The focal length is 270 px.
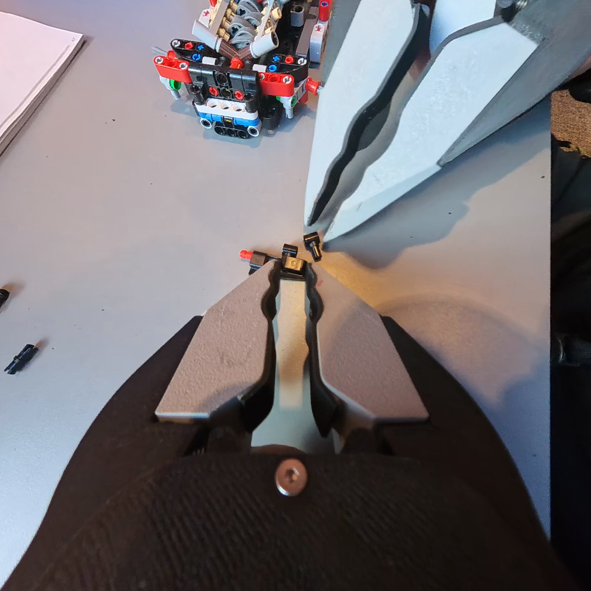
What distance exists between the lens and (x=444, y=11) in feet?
0.34

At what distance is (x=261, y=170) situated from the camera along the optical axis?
0.565 feet

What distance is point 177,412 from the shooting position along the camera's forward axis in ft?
0.21

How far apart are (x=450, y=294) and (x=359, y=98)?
110mm

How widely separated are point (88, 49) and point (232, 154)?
0.15 meters

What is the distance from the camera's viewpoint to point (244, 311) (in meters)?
0.10

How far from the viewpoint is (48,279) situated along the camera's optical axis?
0.515 ft

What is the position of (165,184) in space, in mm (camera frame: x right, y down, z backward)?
(-84, -72, -171)

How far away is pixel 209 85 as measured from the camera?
0.15 metres

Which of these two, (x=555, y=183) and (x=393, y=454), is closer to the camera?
(x=393, y=454)

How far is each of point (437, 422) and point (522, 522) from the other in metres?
0.02

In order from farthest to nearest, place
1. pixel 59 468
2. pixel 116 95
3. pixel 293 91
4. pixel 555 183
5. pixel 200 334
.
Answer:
pixel 555 183 → pixel 116 95 → pixel 293 91 → pixel 59 468 → pixel 200 334

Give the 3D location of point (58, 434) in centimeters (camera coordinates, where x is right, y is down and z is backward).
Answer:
(-12.1, 7.1, -13.7)

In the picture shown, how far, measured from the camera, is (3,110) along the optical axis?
18.3cm

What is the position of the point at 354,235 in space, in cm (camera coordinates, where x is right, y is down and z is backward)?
(3.5, -3.6, -16.1)

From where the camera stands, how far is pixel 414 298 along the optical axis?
0.15 metres

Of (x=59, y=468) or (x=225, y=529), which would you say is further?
(x=59, y=468)

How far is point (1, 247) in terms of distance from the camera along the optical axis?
0.16m

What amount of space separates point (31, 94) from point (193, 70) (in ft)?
0.44

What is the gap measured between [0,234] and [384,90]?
0.23 m

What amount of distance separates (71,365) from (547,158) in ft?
1.02

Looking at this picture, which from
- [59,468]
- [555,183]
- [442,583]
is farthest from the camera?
[555,183]

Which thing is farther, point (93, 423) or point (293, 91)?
point (293, 91)
